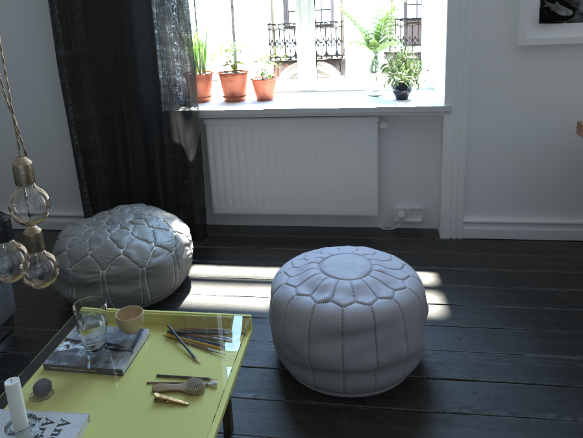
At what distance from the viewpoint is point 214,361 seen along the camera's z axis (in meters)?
11.0

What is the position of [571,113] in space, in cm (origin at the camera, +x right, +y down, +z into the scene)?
(146, -55, 297)

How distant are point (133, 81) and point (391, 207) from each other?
5.45 ft

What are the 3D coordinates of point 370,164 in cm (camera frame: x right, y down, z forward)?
(45, -31, 325)

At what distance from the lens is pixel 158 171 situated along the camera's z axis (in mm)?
3235

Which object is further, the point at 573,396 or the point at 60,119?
the point at 60,119

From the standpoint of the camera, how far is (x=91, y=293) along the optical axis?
2594 mm

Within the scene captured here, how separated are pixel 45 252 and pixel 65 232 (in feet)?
5.72

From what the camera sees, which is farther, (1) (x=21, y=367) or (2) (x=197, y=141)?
(2) (x=197, y=141)

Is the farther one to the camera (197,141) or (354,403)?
(197,141)

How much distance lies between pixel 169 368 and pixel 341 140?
29.3 feet

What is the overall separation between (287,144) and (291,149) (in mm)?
36

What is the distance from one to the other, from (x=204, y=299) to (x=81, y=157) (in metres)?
1.21

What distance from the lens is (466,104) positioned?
118 inches

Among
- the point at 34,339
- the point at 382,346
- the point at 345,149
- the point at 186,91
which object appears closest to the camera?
the point at 382,346

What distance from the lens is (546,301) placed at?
2668 mm

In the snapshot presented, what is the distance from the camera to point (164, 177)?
328cm

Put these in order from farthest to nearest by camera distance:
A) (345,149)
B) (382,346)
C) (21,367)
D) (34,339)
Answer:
1. (345,149)
2. (34,339)
3. (21,367)
4. (382,346)

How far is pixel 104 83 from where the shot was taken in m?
3.10

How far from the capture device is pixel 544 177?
3121 mm

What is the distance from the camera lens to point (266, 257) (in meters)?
3.18

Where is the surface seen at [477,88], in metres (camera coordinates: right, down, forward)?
(0.98, -0.68, 2.98)

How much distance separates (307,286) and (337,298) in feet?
0.46
